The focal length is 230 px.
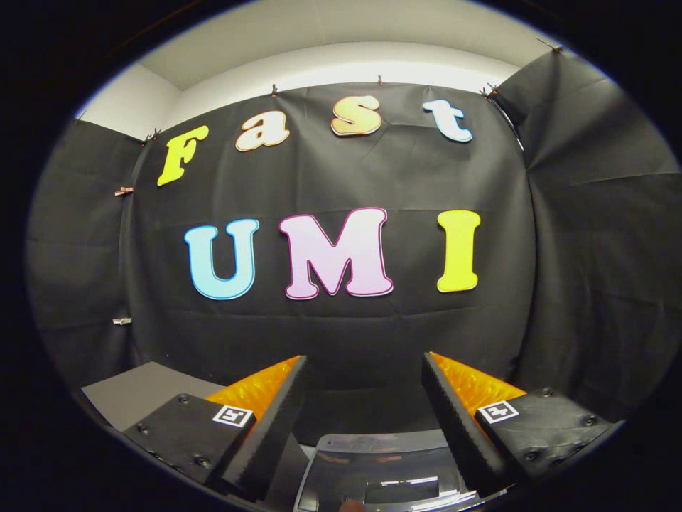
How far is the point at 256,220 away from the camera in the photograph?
0.772 m

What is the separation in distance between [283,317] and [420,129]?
0.943 metres

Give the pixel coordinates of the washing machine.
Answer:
(380, 469)

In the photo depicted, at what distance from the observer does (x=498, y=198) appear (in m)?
0.706

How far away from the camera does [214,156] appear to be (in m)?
0.792

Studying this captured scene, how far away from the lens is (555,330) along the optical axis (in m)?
0.515

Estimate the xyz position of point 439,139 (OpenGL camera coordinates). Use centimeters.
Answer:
(36.3, 52.5, -73.3)

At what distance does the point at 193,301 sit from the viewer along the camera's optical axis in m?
0.782

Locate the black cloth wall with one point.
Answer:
[346, 335]

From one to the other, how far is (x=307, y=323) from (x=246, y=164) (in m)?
0.709

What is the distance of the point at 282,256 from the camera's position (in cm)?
76.0

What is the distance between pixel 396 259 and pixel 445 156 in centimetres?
49.1

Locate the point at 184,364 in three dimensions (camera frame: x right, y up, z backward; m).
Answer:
(-0.757, -0.559, -0.788)

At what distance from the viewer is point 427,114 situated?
739 mm

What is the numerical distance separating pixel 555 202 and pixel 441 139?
519mm

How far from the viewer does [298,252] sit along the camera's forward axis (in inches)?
29.73
